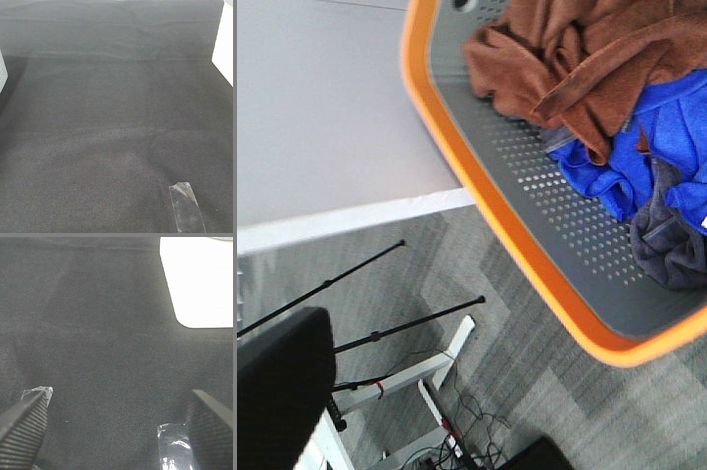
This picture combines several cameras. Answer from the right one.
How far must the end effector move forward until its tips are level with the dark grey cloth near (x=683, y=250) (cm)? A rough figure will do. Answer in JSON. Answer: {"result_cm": 27}
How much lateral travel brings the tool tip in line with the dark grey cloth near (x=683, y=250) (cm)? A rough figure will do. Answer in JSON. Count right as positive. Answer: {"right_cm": 14}
